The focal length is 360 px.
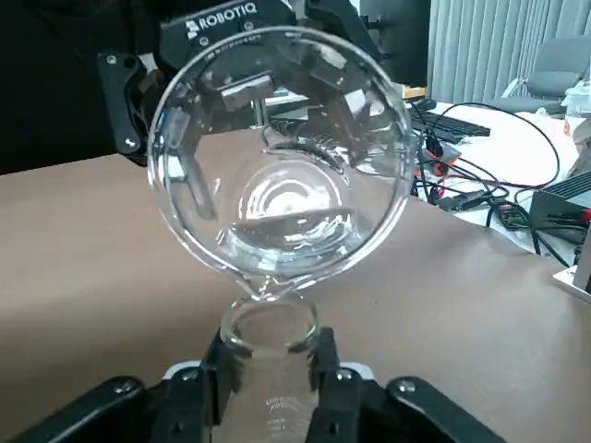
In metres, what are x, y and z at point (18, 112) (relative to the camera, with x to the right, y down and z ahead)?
(-0.809, -0.323, 1.033)

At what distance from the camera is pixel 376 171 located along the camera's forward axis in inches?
6.72

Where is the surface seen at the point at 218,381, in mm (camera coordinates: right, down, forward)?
(-28, 56, 125)

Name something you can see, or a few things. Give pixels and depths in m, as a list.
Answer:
- conical flask (271, 332): 0.141 m

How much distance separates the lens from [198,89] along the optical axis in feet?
0.536

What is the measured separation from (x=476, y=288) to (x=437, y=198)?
0.259 metres

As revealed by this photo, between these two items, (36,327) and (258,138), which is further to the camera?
(36,327)

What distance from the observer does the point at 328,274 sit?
6.32 inches

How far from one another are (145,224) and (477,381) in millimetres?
571

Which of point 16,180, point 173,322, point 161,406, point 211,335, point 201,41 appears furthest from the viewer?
point 16,180

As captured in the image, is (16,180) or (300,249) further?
(16,180)

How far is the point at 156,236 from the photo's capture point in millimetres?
603

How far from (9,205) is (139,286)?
23.12 inches

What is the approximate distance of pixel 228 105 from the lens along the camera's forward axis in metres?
0.168

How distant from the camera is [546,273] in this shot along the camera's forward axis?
415 mm

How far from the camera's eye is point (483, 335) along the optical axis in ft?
1.120

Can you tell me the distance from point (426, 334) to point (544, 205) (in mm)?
293

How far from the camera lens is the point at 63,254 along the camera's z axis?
576 mm
